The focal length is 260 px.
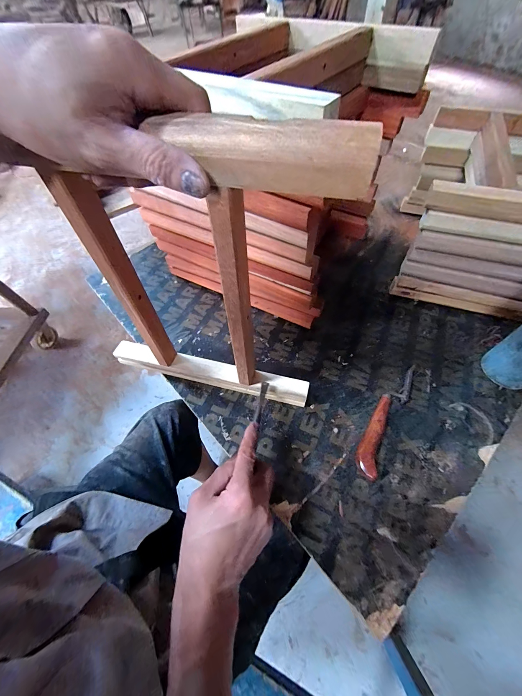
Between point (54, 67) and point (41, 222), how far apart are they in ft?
7.927

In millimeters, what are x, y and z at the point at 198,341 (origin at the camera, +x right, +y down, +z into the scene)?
(-115, -13, 482)

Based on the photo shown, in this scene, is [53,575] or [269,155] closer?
[269,155]

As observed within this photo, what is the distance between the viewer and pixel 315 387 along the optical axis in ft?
1.396

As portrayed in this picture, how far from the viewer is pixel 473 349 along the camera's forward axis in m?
0.451

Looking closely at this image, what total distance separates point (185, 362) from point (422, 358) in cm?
40.0

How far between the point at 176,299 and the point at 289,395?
1.012 ft

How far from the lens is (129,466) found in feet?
1.748

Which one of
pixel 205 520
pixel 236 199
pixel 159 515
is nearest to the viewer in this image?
pixel 236 199

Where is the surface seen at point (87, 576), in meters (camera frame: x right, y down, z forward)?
(-0.200, 0.263, 0.301)

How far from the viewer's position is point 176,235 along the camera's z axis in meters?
0.462

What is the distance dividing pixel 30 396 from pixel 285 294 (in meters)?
1.299

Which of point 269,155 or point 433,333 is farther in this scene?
point 433,333

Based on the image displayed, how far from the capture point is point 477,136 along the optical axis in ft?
1.637

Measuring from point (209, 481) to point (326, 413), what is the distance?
0.203 metres

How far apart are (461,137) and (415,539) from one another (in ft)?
2.285

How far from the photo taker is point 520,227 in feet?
1.125

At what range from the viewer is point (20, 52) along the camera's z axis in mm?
124

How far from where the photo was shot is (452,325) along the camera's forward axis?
1.571ft

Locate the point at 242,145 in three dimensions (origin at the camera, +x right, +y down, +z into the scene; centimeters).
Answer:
(-1.0, -11.7, 15.1)

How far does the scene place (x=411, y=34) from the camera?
1.111 feet

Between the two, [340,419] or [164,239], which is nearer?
[340,419]

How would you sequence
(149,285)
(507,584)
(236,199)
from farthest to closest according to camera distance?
(507,584), (149,285), (236,199)
